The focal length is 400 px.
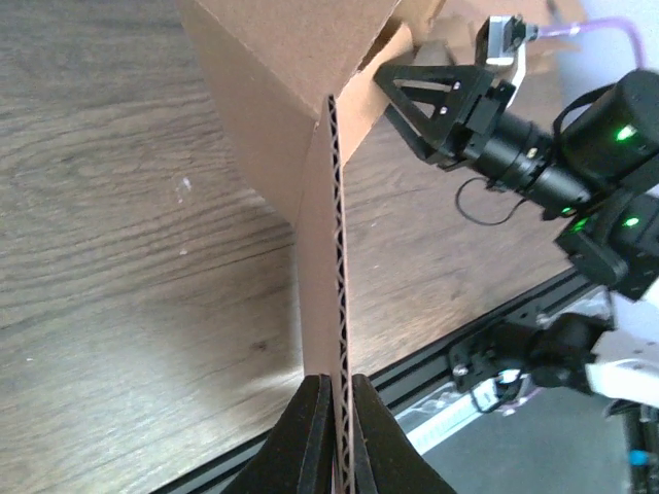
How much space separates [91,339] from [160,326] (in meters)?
0.06

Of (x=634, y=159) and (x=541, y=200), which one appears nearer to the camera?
(x=634, y=159)

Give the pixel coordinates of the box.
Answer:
(257, 93)

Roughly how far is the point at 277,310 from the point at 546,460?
0.54 m

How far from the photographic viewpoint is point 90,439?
33.7cm

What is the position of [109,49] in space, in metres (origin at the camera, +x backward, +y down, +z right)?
(-0.338, -0.170, -0.190)

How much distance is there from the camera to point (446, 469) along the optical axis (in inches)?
21.21

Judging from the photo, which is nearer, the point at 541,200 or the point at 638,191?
the point at 638,191

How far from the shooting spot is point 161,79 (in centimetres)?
35.9

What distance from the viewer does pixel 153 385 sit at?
1.184 feet

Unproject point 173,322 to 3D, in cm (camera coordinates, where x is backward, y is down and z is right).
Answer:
(-36.8, 6.6, -14.7)

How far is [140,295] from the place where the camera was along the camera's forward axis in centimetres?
35.4

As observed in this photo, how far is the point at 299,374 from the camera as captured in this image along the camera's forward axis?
432 mm

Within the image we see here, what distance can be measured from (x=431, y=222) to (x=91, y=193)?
37.8cm

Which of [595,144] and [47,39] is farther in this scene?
[47,39]

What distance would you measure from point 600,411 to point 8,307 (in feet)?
2.88

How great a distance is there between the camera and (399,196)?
492mm

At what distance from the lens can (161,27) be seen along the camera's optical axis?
35.8 cm
